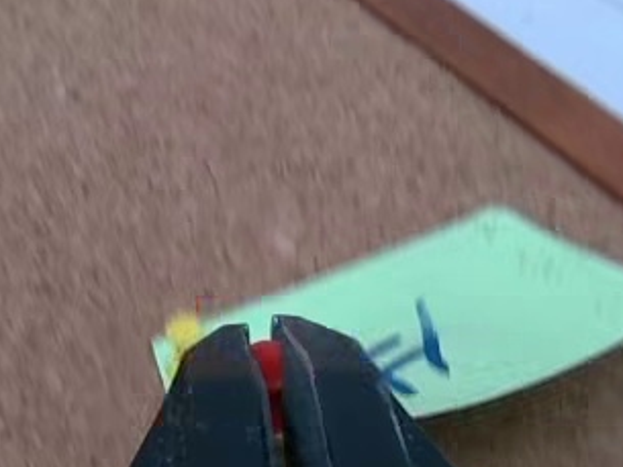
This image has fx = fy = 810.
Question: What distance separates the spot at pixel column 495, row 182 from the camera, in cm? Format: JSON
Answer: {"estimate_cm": 17.4}

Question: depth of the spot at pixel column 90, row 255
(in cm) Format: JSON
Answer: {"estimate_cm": 15.2}

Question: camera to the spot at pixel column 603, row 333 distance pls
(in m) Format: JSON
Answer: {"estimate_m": 0.142}

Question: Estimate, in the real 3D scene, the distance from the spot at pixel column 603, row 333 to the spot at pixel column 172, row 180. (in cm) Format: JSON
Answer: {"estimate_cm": 8.6}

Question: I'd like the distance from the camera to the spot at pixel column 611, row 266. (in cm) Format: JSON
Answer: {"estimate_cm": 15.8}

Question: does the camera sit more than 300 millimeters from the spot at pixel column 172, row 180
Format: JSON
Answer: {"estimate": false}

